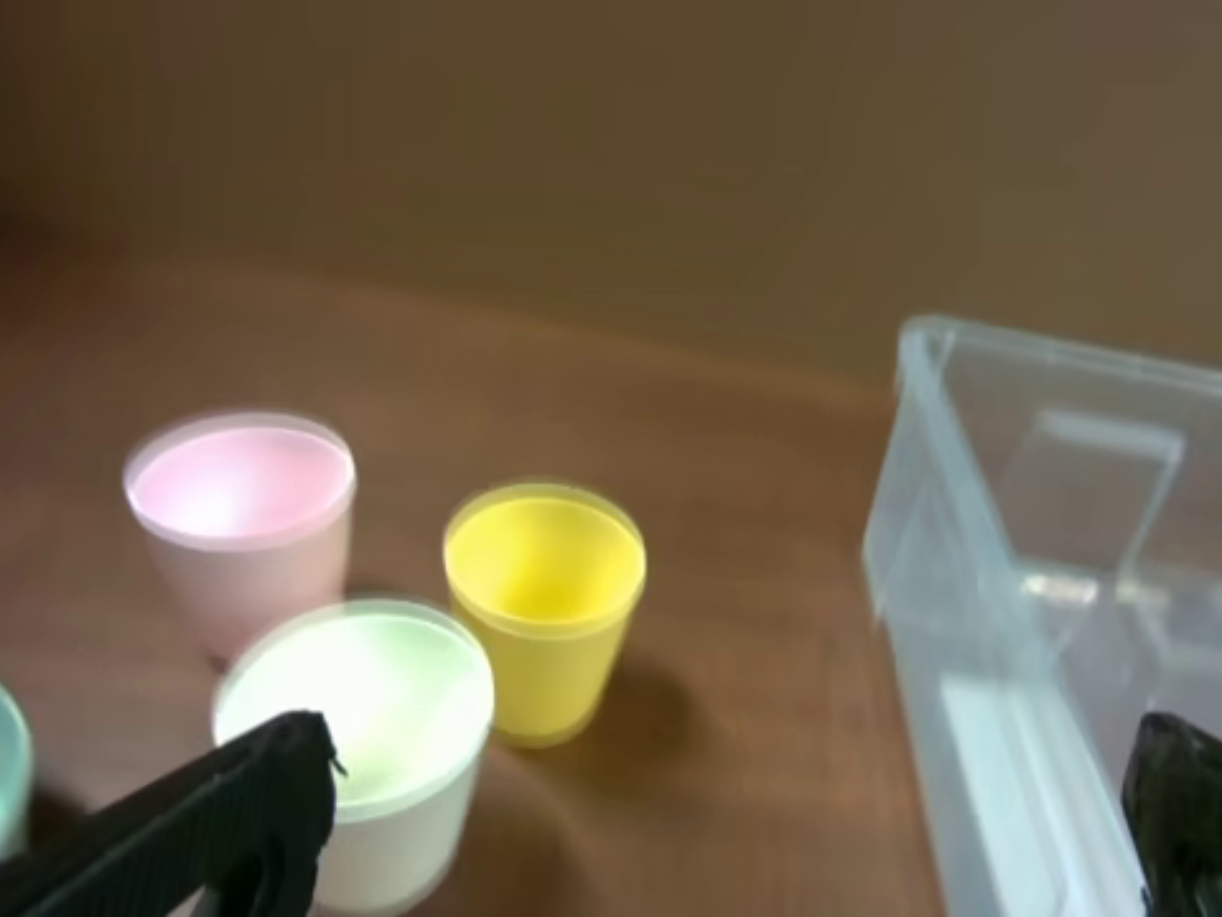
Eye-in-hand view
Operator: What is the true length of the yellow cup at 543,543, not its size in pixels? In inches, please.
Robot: 4.0
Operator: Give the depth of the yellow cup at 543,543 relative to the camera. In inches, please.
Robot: 14.0
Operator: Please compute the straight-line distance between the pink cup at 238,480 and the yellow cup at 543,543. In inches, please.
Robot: 5.0
